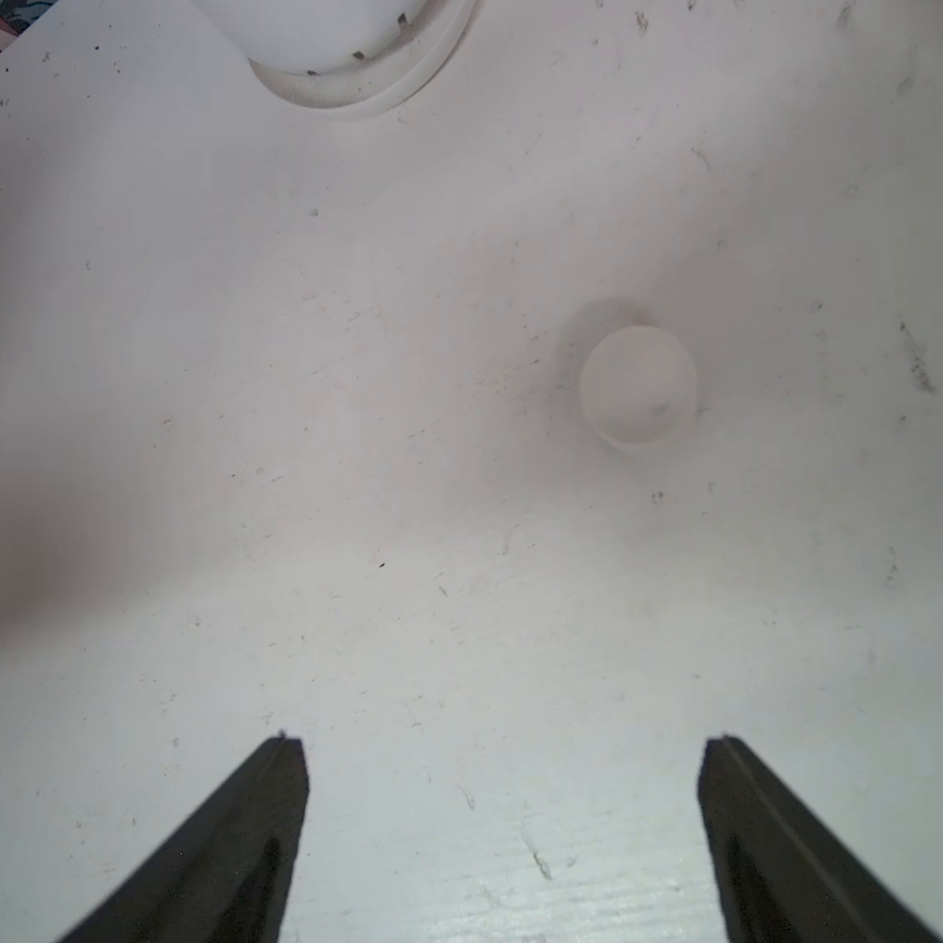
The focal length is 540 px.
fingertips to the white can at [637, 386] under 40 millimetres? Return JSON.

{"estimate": false}

